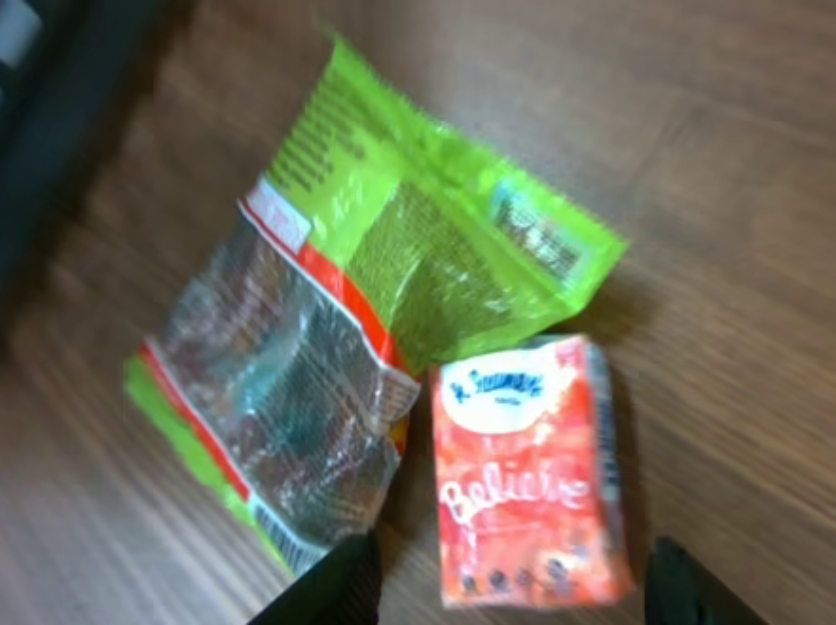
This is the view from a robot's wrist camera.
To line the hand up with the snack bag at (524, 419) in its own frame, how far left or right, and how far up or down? 0.3cm right, 2.3cm down
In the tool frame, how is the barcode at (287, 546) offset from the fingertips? 7.3cm left, 7.2cm down, 8.0cm forward
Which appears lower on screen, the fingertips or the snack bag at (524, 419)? the fingertips
